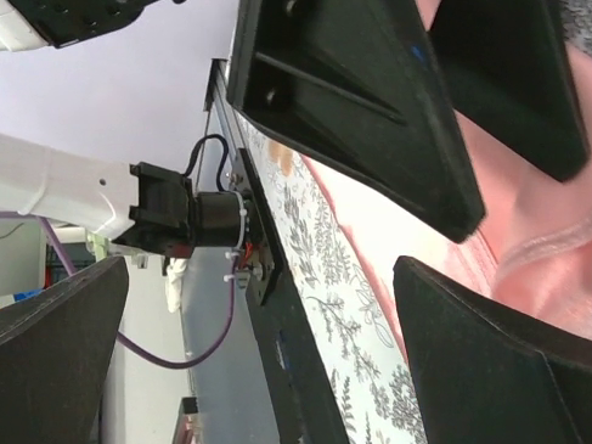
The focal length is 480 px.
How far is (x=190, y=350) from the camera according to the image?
91.2 centimetres

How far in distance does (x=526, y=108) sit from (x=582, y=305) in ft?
0.227

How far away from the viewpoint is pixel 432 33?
191mm

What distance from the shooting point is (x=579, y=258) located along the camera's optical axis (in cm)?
16.3

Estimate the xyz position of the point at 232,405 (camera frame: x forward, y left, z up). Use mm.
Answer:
(607, 81, -233)

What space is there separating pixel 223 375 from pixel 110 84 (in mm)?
461

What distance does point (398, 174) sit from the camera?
13.9 centimetres

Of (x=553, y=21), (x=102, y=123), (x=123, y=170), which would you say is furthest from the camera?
(x=102, y=123)

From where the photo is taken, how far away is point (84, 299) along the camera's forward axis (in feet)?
0.365

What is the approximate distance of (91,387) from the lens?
11.7 centimetres

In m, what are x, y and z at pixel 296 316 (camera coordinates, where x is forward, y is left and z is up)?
(0.416, 0.001, -0.082)

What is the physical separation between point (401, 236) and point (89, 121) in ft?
2.076

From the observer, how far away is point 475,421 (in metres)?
0.095

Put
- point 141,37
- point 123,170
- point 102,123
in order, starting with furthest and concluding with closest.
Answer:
point 102,123 > point 141,37 > point 123,170

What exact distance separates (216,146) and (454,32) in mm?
574

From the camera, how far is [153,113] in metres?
0.761

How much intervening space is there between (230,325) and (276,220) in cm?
19.0

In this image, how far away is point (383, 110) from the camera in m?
0.133

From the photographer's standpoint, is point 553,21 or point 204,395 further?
point 204,395

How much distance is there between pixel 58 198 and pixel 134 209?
68 millimetres

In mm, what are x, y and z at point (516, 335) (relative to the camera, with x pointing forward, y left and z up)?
(88, -39, -20)

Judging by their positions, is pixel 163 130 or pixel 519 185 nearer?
pixel 519 185

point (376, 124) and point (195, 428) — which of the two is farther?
point (195, 428)
